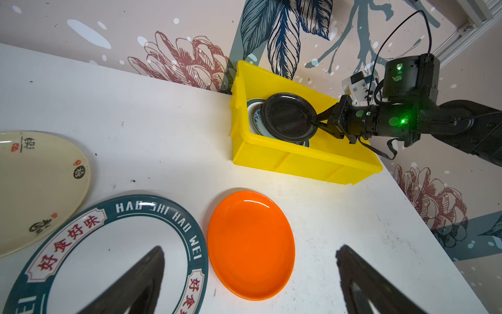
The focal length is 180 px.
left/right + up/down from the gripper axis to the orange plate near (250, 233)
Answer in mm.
1 mm right, 159 mm down.
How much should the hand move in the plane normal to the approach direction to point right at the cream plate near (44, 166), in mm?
271 mm left, 31 mm down.
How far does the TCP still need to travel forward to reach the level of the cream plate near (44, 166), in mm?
138 mm.
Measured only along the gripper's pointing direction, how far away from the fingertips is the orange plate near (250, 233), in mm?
145 mm.
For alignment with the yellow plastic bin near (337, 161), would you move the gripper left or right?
Right.
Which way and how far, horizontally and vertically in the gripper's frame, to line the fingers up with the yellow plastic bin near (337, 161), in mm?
184 mm right, 94 mm down.
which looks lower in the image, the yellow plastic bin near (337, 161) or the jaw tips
The jaw tips.
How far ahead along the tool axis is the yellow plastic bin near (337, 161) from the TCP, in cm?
26.0 cm.
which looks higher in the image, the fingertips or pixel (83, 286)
The fingertips.
